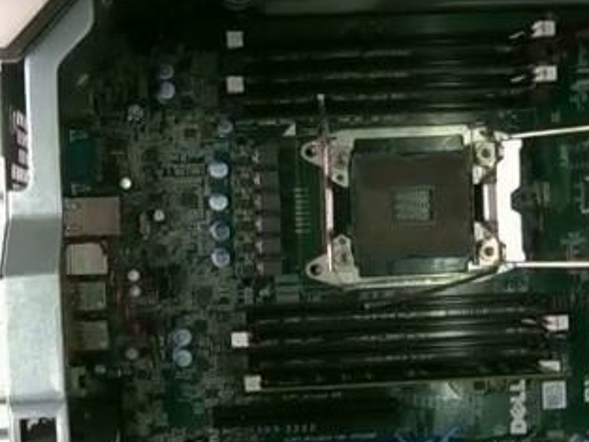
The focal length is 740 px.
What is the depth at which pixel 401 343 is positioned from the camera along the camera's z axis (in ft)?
1.192

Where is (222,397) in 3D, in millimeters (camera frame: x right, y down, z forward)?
(-34, 84, 350)

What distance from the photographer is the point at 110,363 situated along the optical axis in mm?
336

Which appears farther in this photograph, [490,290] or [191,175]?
[490,290]

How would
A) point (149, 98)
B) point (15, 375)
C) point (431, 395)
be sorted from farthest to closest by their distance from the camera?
1. point (431, 395)
2. point (149, 98)
3. point (15, 375)

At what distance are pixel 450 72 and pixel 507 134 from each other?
40mm

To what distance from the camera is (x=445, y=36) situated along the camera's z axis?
0.369 m

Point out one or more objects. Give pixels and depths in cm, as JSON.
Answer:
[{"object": "open processor socket", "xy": [411, 196], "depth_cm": 36.5}]

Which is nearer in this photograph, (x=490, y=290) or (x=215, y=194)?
(x=215, y=194)

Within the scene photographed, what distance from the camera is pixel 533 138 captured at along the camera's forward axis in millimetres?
378

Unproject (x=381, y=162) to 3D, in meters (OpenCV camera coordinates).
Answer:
(0.040, -0.027, 0.363)

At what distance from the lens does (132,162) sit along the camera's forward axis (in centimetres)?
34.3

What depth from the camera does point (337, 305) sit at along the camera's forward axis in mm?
359

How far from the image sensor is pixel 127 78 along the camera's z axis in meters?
0.344

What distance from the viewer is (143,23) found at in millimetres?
344

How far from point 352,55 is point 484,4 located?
0.065 meters

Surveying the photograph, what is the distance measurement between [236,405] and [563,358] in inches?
6.30

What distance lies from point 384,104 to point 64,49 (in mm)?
188
